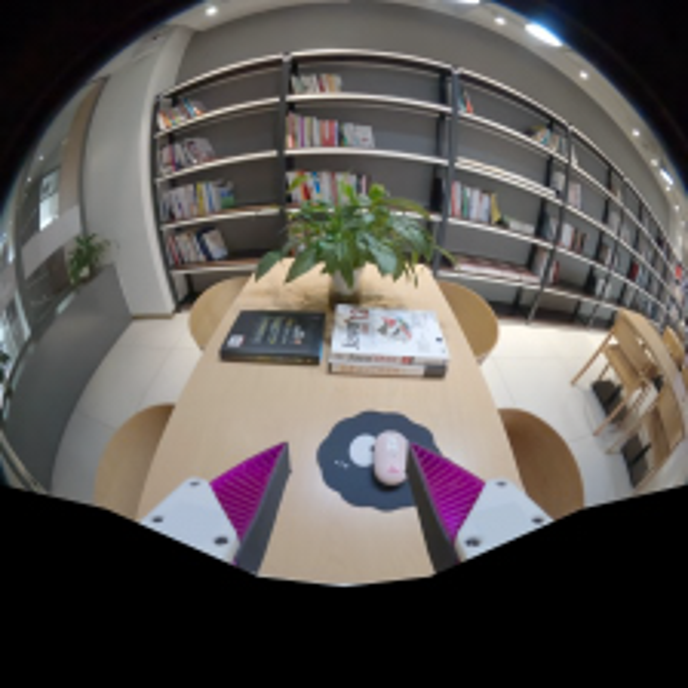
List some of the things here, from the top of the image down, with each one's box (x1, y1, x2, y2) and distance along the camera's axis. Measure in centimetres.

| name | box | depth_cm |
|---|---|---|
| white book | [356, 126, 375, 147] | 142.7 |
| green potted plant | [255, 184, 455, 301] | 66.0 |
| white book | [203, 230, 227, 261] | 195.2 |
| wooden table | [138, 261, 522, 584] | 48.7 |
| wooden chair | [190, 276, 249, 350] | 93.8 |
| wooden chair | [439, 283, 501, 362] | 91.6 |
| white book | [332, 304, 448, 366] | 62.5 |
| black book | [218, 310, 326, 366] | 64.0 |
| black mouse pad | [316, 412, 442, 510] | 43.8 |
| pink computer mouse | [375, 430, 408, 485] | 41.5 |

